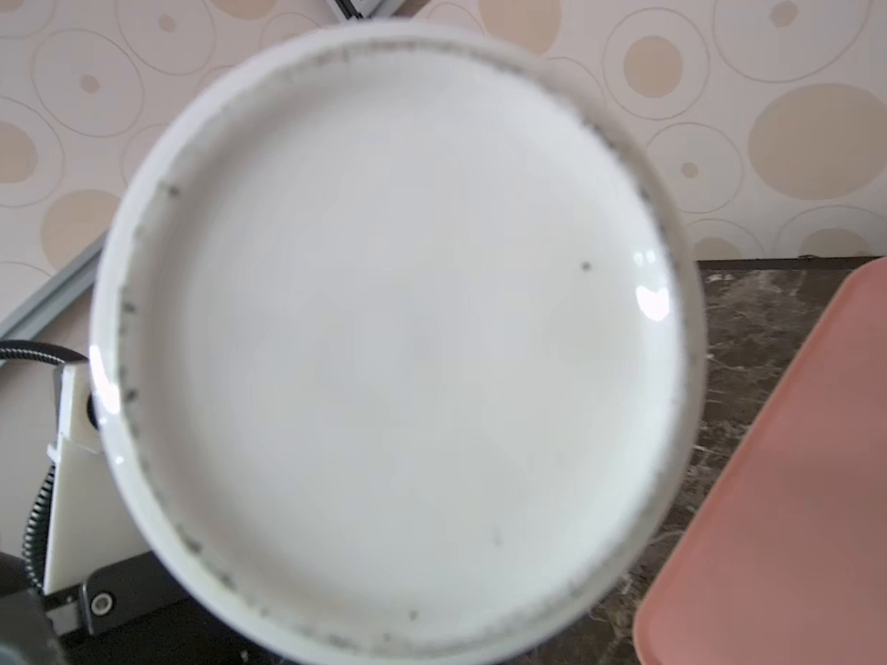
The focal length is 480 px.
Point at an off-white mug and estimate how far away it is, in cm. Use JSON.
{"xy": [396, 313], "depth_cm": 5.7}
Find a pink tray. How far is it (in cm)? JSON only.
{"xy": [866, 619], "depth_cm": 27.1}
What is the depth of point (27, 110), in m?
0.51
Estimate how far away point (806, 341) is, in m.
0.39
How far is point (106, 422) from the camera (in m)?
0.05
